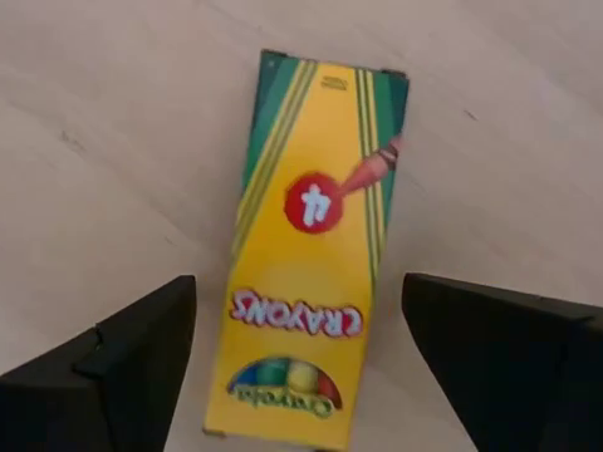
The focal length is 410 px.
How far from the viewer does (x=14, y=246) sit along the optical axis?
0.108m

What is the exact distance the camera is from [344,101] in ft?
0.327

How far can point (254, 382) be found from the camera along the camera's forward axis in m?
0.099

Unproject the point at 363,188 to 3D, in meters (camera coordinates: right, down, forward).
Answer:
(0.015, -0.009, 0.100)

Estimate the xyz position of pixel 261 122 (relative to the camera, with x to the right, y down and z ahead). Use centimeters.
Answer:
(-1.0, -2.5, 9.8)

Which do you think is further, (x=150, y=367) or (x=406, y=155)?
(x=406, y=155)

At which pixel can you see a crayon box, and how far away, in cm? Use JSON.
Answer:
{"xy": [313, 245], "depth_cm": 9.9}

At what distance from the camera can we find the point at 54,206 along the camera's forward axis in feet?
0.356

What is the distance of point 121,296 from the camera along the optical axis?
11.2cm

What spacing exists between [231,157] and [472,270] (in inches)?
2.94

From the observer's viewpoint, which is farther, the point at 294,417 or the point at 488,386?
the point at 294,417

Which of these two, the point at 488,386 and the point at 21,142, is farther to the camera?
the point at 21,142

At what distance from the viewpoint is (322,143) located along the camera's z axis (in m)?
0.099

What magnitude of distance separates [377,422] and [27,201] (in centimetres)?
11.8

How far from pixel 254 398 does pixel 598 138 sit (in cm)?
11.6

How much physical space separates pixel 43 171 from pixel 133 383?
73 mm

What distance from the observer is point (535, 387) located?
6.7 cm

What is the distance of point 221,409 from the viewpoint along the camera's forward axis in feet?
0.325
